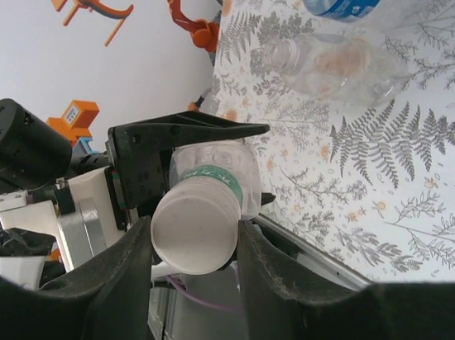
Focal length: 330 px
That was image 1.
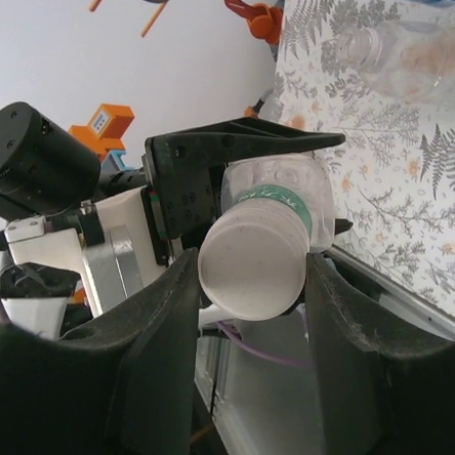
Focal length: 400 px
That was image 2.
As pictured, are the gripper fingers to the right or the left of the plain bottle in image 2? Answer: Left
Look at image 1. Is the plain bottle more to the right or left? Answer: Right
